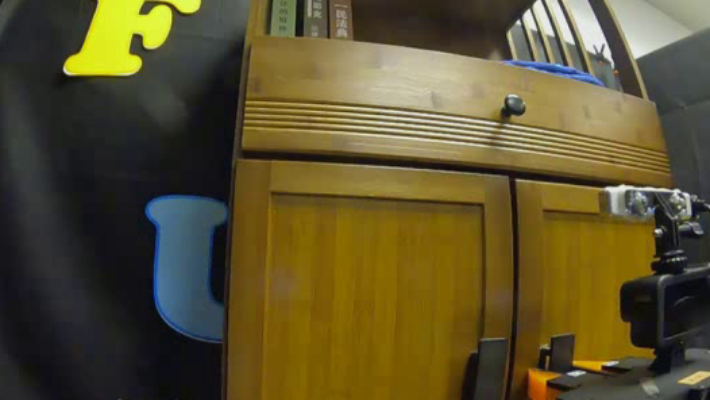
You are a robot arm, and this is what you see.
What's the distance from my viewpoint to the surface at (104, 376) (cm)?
That's 73.2 cm.
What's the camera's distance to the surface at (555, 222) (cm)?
45.5 cm, roughly.
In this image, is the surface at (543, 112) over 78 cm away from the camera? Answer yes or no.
No
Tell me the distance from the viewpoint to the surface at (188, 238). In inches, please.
Around 33.0 in.
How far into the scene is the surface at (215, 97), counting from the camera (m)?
The depth is 0.917 m.
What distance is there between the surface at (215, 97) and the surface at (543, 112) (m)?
~0.708 m
